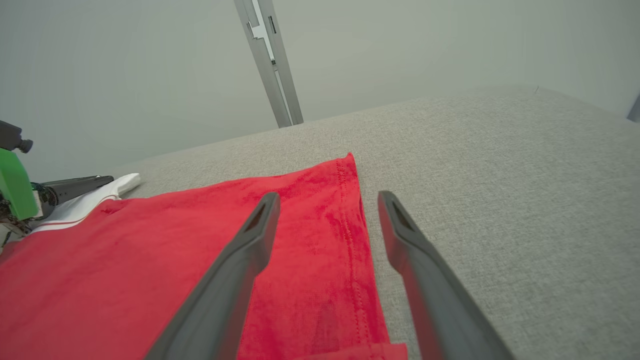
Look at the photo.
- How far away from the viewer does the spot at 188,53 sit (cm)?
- 57.9 centimetres
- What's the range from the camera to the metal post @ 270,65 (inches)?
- 23.9 inches
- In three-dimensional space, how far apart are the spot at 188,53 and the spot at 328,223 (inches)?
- 23.8 inches
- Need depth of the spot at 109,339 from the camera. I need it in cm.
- 15.5 centimetres
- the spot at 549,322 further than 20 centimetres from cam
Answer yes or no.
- no
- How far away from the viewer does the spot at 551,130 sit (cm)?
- 24.5 centimetres
